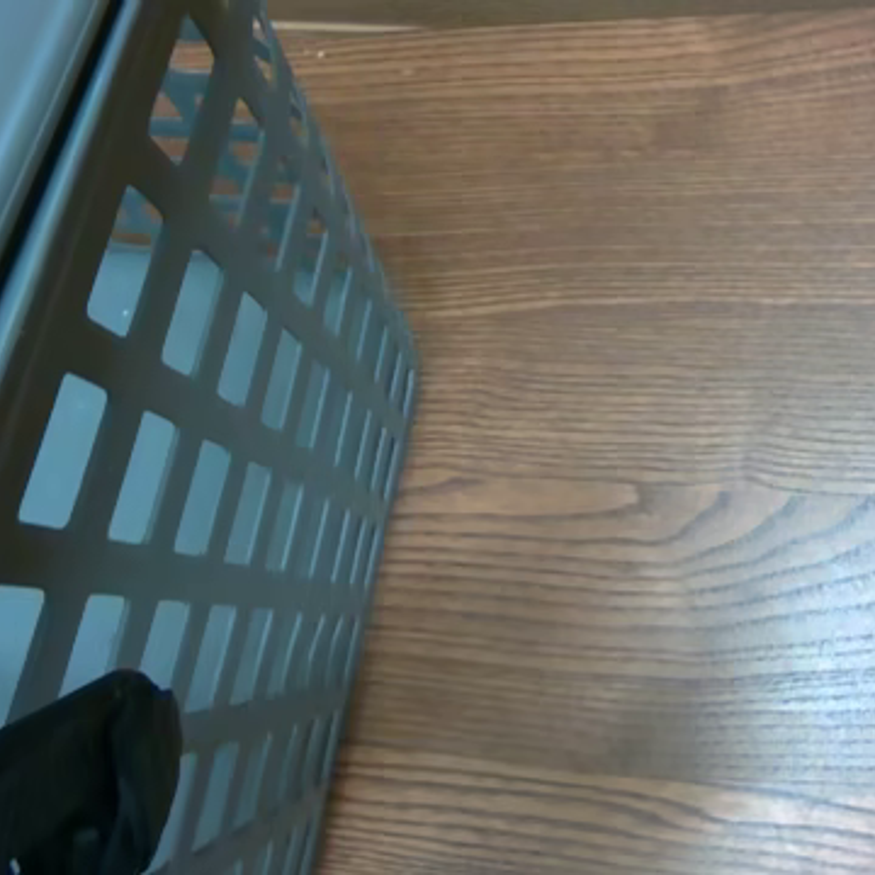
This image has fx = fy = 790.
Required end-effector translation to the grey basket near (176, 246), in millimeters? Answer in a sentence. Answer: Move the gripper 70 millimetres to the left, 39 millimetres up and 82 millimetres forward.
